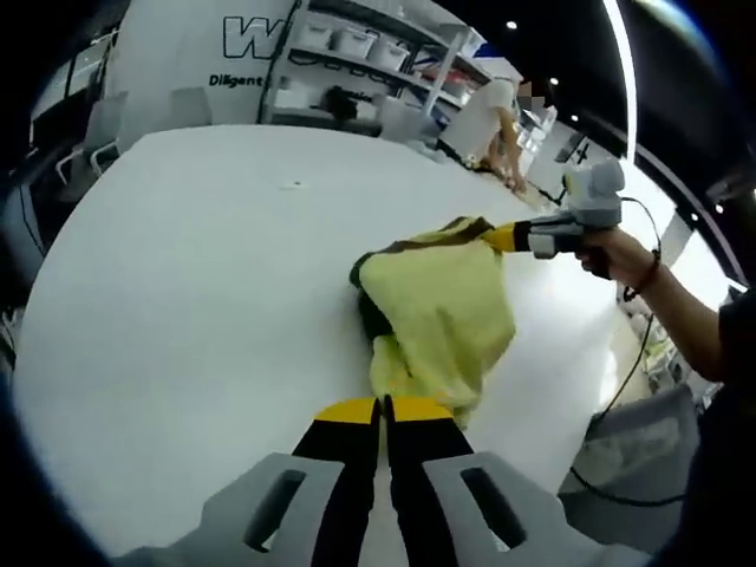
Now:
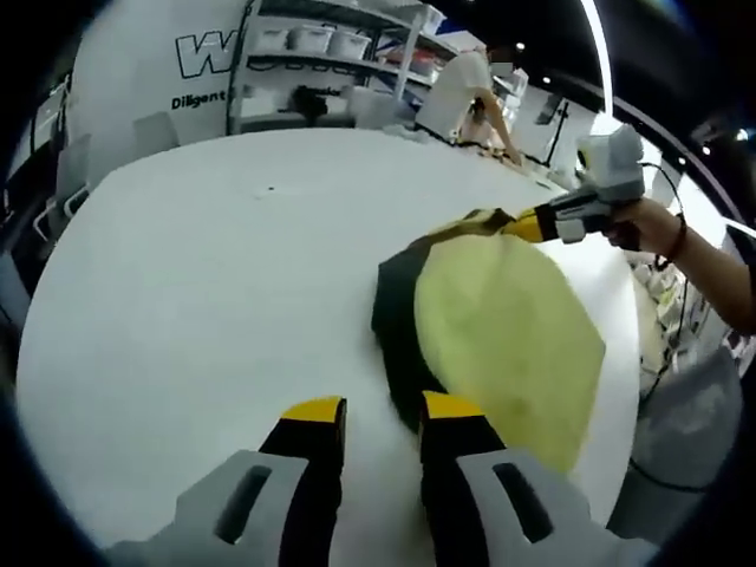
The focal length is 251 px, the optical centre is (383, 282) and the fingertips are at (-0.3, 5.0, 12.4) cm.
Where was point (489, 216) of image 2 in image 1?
[470, 224]
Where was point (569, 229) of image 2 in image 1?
[540, 244]
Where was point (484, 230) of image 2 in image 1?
[461, 243]
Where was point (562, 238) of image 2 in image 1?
[534, 251]
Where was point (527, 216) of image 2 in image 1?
[506, 227]
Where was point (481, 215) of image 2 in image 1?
[463, 223]
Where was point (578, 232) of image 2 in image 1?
[548, 248]
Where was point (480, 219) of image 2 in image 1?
[461, 227]
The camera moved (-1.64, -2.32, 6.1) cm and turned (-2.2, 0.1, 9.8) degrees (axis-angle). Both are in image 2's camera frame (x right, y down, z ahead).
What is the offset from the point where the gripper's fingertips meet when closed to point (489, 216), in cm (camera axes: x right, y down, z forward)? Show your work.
Match in image 1: (470, 224)
Lens distortion: too large to triangulate
Depth by eye ~ 25.7 cm
Right of the camera ~ 11.9 cm
Down from the camera ~ -7.4 cm
From the fingertips = (right, down, depth) - fingertips = (11.9, -7.4, 25.7) - (-0.3, 5.0, 12.4) = (12.2, -12.4, 13.3) cm
If I closed now, would that point be between the fingertips? no
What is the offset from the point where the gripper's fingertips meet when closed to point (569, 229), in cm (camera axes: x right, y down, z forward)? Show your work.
Match in image 1: (540, 244)
Lens distortion: too large to triangulate
Depth by eye ~ 20.1 cm
Right of the camera ~ 19.1 cm
Down from the camera ~ -5.5 cm
From the fingertips = (right, down, depth) - fingertips = (19.1, -5.5, 20.1) - (-0.3, 5.0, 12.4) = (19.4, -10.5, 7.7) cm
If I closed now, would that point be between the fingertips? no
